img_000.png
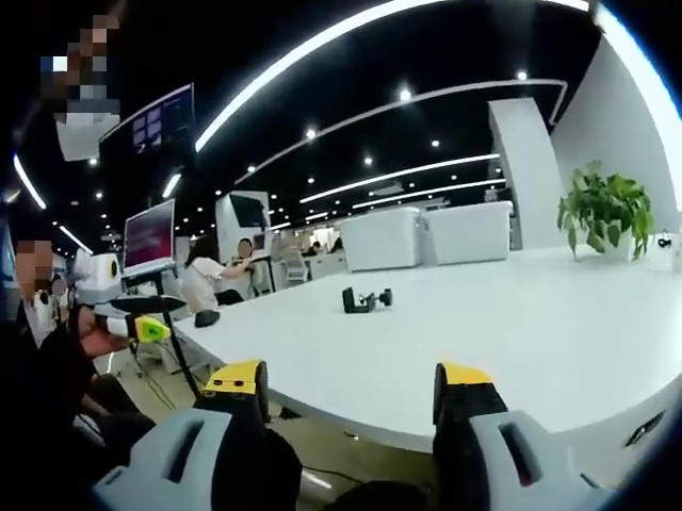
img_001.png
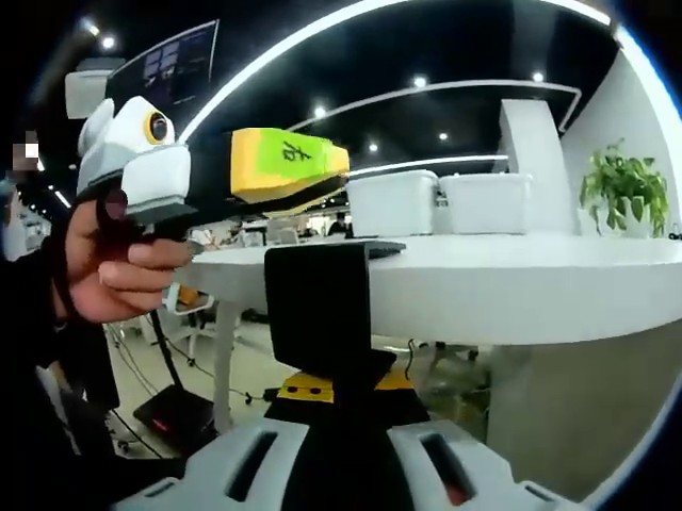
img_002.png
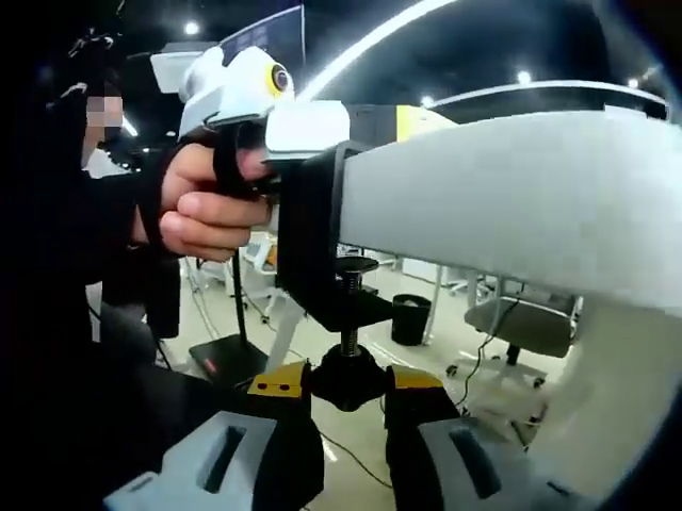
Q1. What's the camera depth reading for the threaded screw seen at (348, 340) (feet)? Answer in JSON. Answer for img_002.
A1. {"value_ft": 0.3}

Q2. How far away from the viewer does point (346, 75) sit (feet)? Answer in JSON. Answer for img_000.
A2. {"value_ft": 6.9}

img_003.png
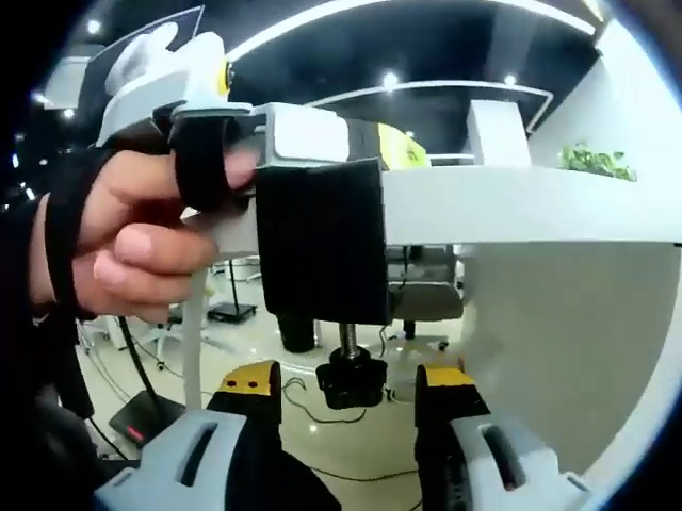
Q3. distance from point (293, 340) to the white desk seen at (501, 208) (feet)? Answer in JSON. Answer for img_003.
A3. {"value_ft": 4.9}

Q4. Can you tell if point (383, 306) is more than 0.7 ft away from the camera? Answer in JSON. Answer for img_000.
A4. {"value": true}

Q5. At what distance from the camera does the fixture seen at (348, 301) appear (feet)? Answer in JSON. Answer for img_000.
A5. {"value_ft": 1.6}

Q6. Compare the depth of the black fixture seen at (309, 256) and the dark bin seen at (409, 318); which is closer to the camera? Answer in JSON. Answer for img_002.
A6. {"value": "black fixture"}

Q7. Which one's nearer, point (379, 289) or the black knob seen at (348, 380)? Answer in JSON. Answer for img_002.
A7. {"value": "black knob seen at (348, 380)"}

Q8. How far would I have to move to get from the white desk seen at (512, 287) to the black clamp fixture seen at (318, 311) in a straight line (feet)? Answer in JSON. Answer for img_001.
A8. {"value_ft": 0.2}

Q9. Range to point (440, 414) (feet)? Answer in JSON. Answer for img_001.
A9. {"value_ft": 2.4}

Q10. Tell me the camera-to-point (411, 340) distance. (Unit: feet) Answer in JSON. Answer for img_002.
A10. {"value_ft": 4.5}

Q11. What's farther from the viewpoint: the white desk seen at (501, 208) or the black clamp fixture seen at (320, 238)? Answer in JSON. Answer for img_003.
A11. {"value": "black clamp fixture"}

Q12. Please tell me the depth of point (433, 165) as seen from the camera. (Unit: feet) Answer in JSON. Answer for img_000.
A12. {"value_ft": 15.3}

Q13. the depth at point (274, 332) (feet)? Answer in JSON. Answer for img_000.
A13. {"value_ft": 1.3}

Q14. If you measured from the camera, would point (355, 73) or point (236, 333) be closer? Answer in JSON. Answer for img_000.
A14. {"value": "point (236, 333)"}

